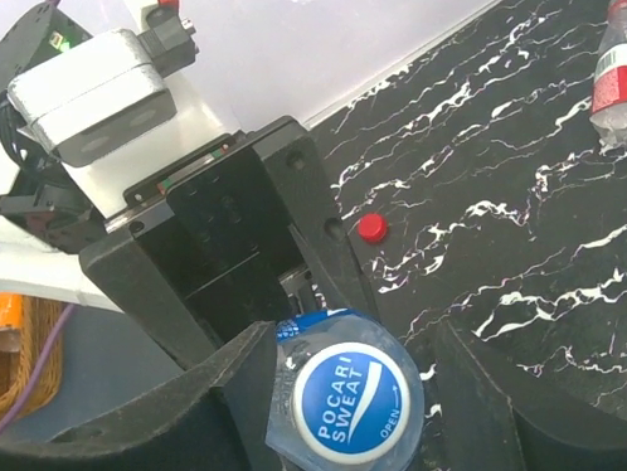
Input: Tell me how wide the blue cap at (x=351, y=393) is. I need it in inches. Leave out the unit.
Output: 1.1
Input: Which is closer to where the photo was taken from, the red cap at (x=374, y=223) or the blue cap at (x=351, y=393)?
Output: blue cap
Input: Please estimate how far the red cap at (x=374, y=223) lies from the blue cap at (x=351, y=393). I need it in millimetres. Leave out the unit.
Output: 484
